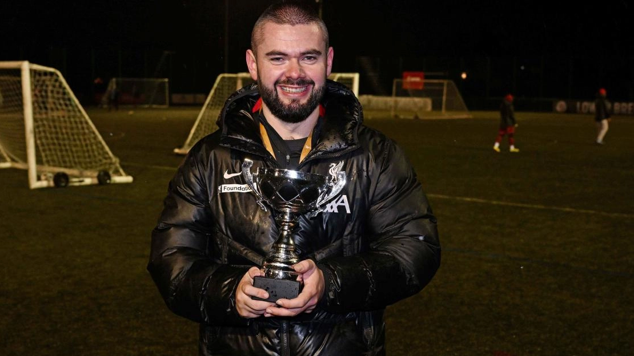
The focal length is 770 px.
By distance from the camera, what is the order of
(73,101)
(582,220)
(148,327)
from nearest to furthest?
(148,327)
(582,220)
(73,101)

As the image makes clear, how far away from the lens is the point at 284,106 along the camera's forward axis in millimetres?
2220

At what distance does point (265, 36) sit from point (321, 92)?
0.23 metres

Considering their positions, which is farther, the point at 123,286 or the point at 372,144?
the point at 123,286

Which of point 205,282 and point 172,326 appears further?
point 172,326

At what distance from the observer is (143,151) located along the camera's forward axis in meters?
18.3

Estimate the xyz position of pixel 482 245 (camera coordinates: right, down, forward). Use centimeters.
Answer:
(172, 70, 804)

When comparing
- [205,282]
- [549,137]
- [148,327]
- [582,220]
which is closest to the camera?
[205,282]

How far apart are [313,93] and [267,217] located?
1.24 feet

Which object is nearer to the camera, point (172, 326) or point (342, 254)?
point (342, 254)

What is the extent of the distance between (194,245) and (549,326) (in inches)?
151

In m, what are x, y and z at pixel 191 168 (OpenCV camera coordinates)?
(-0.38, -0.03, 2.29)

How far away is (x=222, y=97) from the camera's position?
18.3 metres

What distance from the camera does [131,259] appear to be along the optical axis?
284 inches

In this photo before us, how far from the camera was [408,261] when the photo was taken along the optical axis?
218 cm

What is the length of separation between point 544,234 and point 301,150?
22.3 feet

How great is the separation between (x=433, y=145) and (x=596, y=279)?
14151 millimetres

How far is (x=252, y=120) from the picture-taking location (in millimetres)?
2310

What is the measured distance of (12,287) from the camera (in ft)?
20.2

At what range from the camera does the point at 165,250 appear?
2.23 meters

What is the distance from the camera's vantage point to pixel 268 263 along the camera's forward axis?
187 centimetres

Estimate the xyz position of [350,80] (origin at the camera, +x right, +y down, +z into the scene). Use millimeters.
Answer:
(946, -2737, 21601)

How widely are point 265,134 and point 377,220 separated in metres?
0.43
